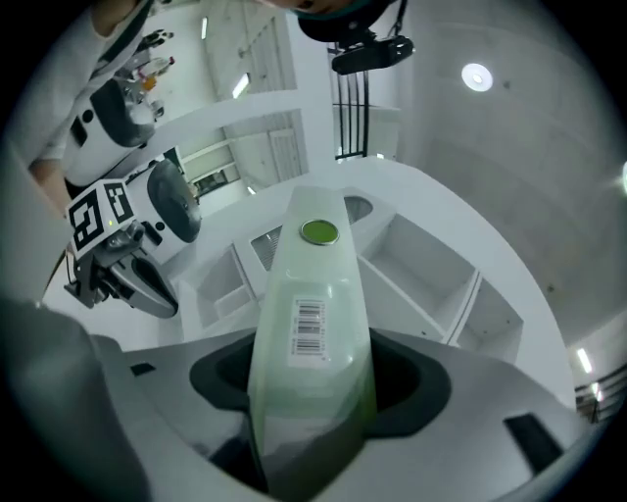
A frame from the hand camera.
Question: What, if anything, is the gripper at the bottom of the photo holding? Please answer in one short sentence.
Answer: The gripper is holding a pale green, box-like object with a barcode label.

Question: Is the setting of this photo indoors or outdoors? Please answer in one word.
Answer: Indoors

Question: The barcode label seen at (x=308, y=329) to the spot at pixel (x=386, y=139), how far? Give it in meters.
Answer: 4.62 m

Question: Need depth of the spot at pixel (x=428, y=311) from the camera. Give it in meters.
Answer: 0.53 m

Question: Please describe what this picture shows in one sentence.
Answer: A fisheye view shows a gripper holding a pale green object with a barcode label in front of white shelving, with a second gripper bearing a black-and-white marker to the left and part of a person at the top.

